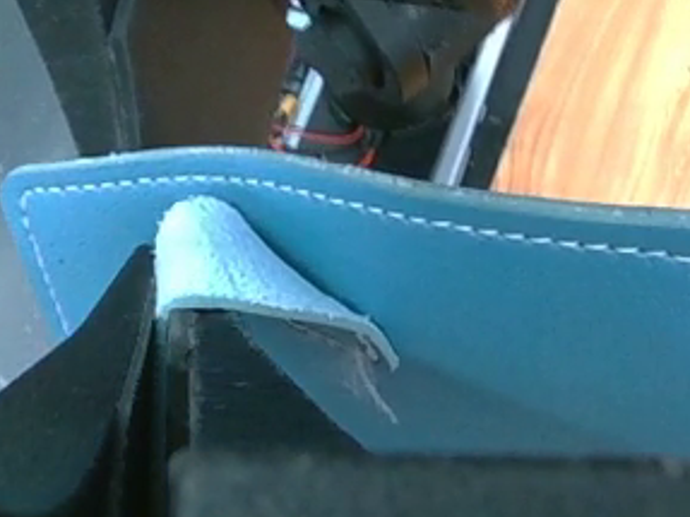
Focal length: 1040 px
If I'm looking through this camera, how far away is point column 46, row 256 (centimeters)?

Approx. 14.9 centimeters.

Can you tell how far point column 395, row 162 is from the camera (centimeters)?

Approx. 52.8 centimeters.

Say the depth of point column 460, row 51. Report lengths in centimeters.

Approx. 43.7 centimeters.

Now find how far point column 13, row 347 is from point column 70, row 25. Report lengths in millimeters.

Approx. 408 millimeters.

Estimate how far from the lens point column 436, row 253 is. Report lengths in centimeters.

Approx. 12.1 centimeters.

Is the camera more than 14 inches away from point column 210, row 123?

No.

